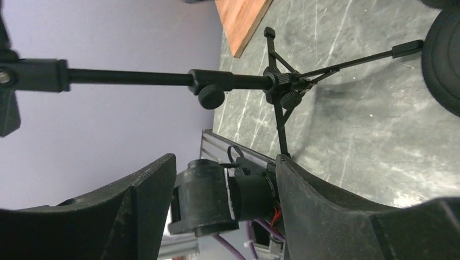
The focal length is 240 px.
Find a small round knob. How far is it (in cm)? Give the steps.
Pixel: (211, 95)
Edge pixels: (200, 102), (223, 91)
Size in the image = √((223 - 200)² + (102 - 91)²) = 25 px
Physical size ≈ 2.1 cm
Distance = focal length · physical size / size in the image = 240 · 2.1 / 25 = 20.2 cm
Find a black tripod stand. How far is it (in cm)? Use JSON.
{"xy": [27, 74], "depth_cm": 13.7}
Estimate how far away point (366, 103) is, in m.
0.23
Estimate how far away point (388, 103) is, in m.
0.21
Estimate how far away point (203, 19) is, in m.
0.56
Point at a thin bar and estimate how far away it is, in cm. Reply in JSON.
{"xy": [80, 76], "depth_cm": 15.5}
